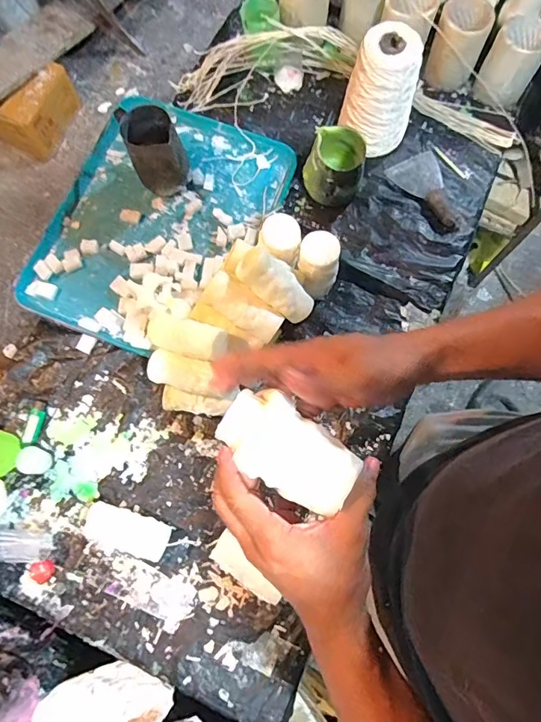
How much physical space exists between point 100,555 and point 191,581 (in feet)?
0.45

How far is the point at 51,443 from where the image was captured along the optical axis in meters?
0.70

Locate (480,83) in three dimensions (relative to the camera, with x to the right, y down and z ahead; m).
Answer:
(0.384, -0.506, 0.829)

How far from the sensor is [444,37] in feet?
2.58

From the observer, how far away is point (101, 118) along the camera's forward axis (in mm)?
1890

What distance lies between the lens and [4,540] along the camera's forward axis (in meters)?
0.63

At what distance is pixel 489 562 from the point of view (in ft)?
0.90

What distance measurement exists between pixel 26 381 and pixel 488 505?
685 millimetres

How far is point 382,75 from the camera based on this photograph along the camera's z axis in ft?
2.24

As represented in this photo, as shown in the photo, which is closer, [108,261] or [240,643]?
[240,643]

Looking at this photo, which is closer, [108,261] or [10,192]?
[108,261]

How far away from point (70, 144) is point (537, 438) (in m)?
2.05

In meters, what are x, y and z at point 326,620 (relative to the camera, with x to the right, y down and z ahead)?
(0.043, 0.196, 0.342)

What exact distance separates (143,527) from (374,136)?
73.6cm

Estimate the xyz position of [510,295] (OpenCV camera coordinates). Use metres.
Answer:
(0.828, -0.225, 1.566)

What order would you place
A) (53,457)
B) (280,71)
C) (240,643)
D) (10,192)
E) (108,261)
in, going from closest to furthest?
(240,643) → (53,457) → (108,261) → (280,71) → (10,192)

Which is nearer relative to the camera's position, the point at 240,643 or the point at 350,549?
the point at 350,549

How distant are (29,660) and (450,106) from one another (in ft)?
3.74

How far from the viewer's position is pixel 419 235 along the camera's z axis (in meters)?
0.79

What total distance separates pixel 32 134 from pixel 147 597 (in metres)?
1.77

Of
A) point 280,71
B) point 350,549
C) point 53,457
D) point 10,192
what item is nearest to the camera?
point 350,549

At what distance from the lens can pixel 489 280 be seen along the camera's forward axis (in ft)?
5.07

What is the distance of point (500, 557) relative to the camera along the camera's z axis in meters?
0.27
